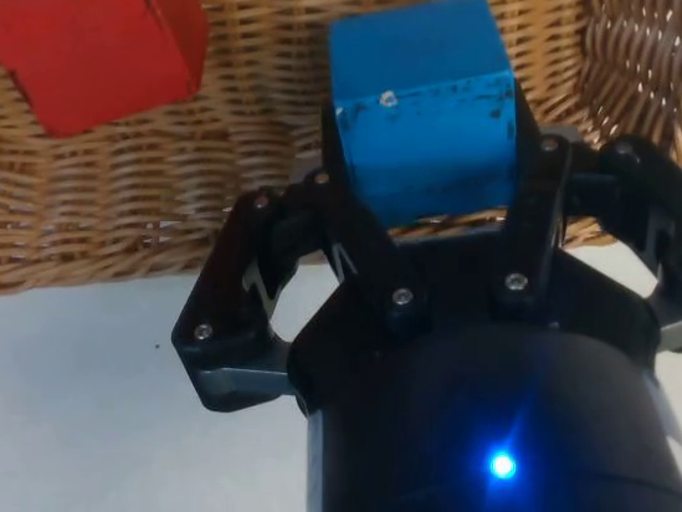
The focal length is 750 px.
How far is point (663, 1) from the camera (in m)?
0.236
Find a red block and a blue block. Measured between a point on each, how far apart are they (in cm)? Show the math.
Red block: pixel (83, 3), depth ≈ 20.6 cm
Blue block: pixel (398, 133), depth ≈ 18.9 cm
Offset in the image plane ≈ 9.1 cm
Depth offset = 20.6 − 18.9 = 1.7 cm
Distance = √(offset in the image plane² + depth offset²) = √(9.1² + 1.7²) = 9.3 cm
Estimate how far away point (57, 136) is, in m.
0.233
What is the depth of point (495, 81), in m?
0.181
